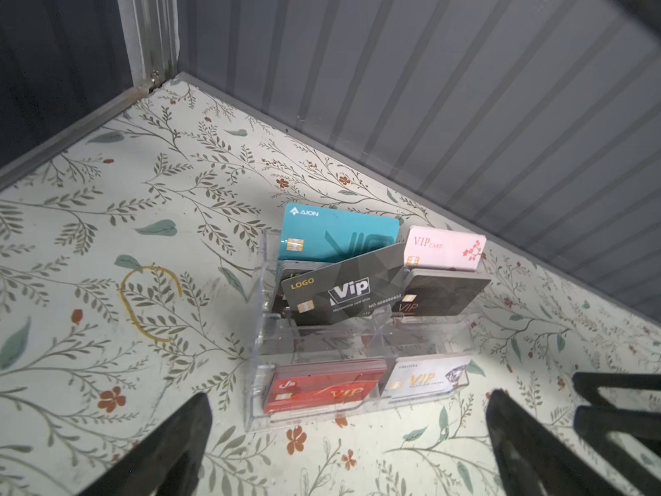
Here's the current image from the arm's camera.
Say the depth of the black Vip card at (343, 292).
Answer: 19.8 centimetres, roughly.
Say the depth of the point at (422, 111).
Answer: 38.6 centimetres, roughly.
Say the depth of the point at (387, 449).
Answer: 23.2 centimetres, roughly.
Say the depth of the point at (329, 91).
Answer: 40.1 centimetres, roughly.
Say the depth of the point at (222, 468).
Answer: 19.4 centimetres, roughly.
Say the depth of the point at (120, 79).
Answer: 38.8 centimetres, roughly.
